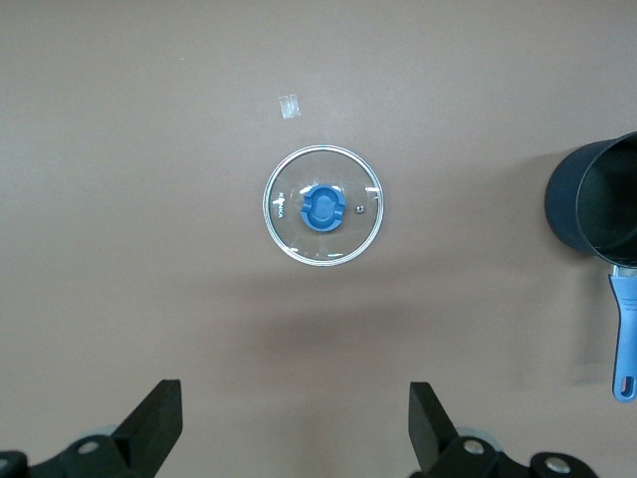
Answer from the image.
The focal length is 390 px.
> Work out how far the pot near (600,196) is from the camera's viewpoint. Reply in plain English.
The estimated depth of the pot near (600,196) from the camera is 0.539 meters.
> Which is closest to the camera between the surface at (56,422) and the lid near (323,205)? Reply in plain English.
The nearer to the camera, of the surface at (56,422) and the lid near (323,205), is the lid near (323,205).
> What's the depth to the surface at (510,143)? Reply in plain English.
The camera sees the surface at (510,143) at a depth of 0.538 meters.
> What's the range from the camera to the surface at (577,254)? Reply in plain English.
The range from the camera to the surface at (577,254) is 0.559 meters.
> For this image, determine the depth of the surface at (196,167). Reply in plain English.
From the viewpoint of this photo, the surface at (196,167) is 0.549 meters away.
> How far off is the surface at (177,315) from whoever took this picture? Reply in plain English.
The surface at (177,315) is at a depth of 0.582 meters.
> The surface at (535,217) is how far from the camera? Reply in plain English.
The surface at (535,217) lies at roughly 0.553 meters from the camera.
